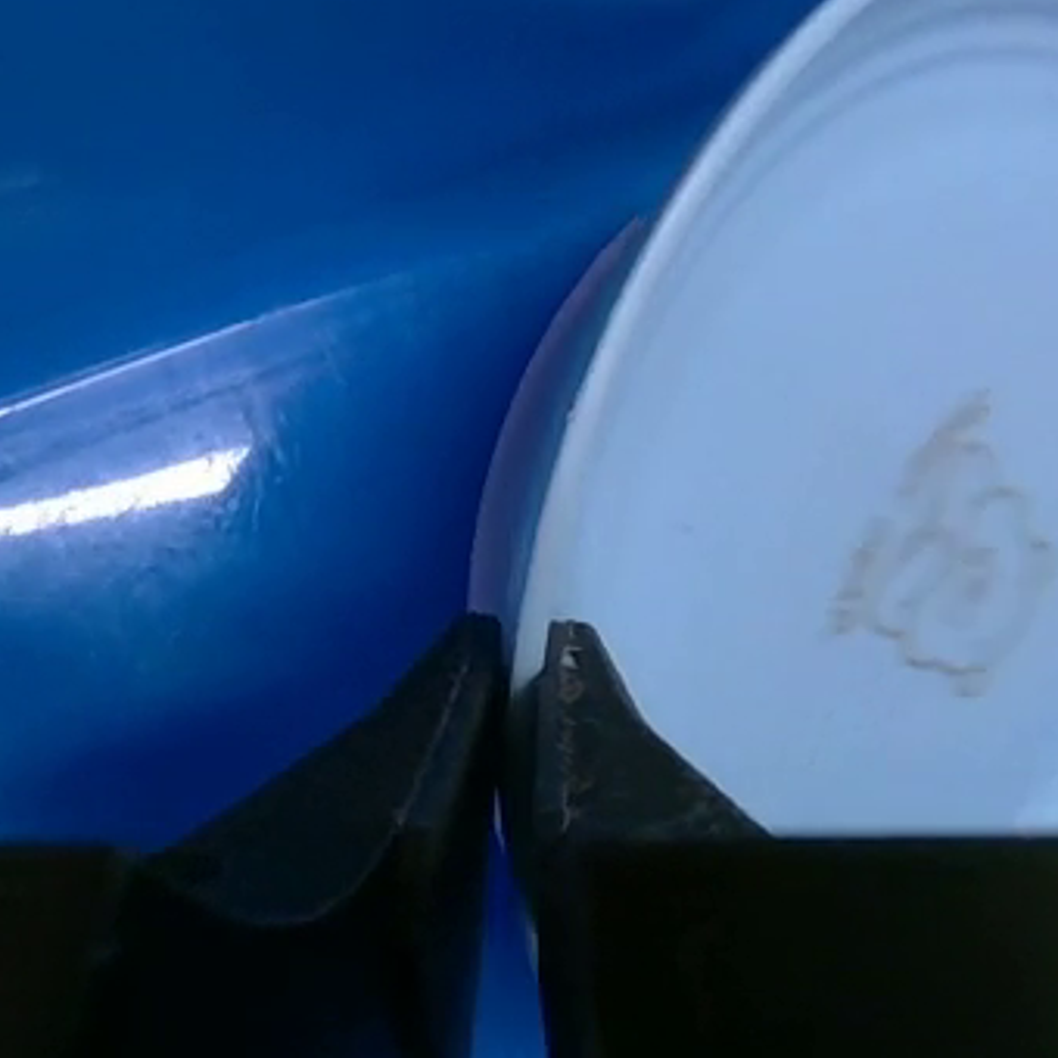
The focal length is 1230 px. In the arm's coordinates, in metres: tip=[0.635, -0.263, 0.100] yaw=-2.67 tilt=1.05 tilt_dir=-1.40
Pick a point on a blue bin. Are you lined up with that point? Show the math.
Blue bin: pixel (60, 157)
Where the gripper would land, going straight down: (520, 647)
Gap right in the picture ≈ -0.054 m
Gap up in the picture ≈ 0.055 m
Picture right, in the arm's axes = (cos(yaw), sin(yaw)) = (cos(-2.67), sin(-2.67)) = (-0.891, -0.454)
Picture up, in the arm's axes = (-sin(yaw), cos(yaw)) = (0.454, -0.891)
Move = gap right * picture right + gap up * picture up = -0.054 * (-0.891, -0.454) + 0.055 * (0.454, -0.891) = (0.073, -0.024) m
New position = tip + move = (0.635, -0.263) + (0.073, -0.024) = (0.708, -0.287) m
Length of the move = sqrt(0.073^2 + (-0.024)^2) = 0.077 m
Lined up (within 0.02 m)? 0.077 >= 0.02, so no
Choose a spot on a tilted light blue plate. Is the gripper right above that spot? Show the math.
Tilted light blue plate: pixel (994, 374)
Where the gripper would land, going straight down: (520, 647)
Gap right in the picture ≈ 0.081 m
Gap up in the picture ≈ 0.042 m
Picture right, in the arm's axes = (cos(yaw), sin(yaw)) = (cos(-2.67), sin(-2.67)) = (-0.891, -0.454)
Picture up, in the arm's axes = (-sin(yaw), cos(yaw)) = (0.454, -0.891)
Move = gap right * picture right + gap up * picture up = 0.081 * (-0.891, -0.454) + 0.042 * (0.454, -0.891) = (-0.053, -0.074) m
New position = tip + move = (0.635, -0.263) + (-0.053, -0.074) = (0.582, -0.337) m
Length of the move = sqrt((-0.053)^2 + (-0.074)^2) = 0.091 m
Lined up (within 0.02 m)? 0.091 >= 0.02, so no
